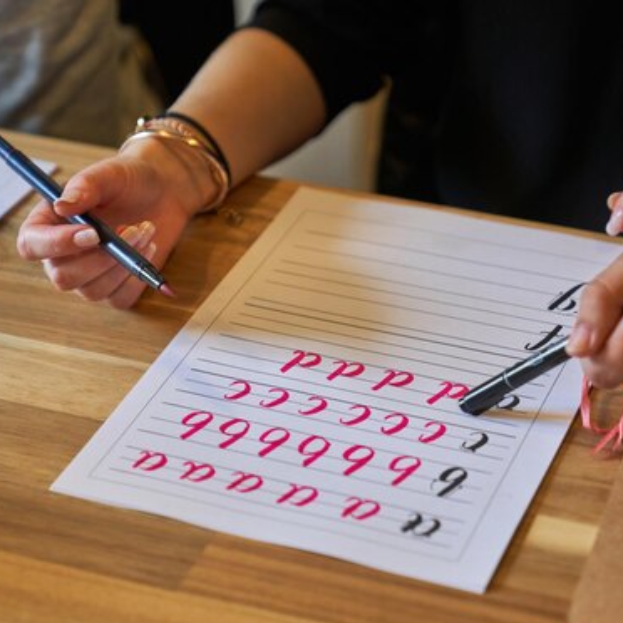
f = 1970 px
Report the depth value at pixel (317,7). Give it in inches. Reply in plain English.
The camera is 49 in from pixel (317,7).
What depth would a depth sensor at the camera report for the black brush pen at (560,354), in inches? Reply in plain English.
38 in, roughly.
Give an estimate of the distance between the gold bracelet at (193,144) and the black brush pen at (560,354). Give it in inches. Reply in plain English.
About 12 in, straight-line.
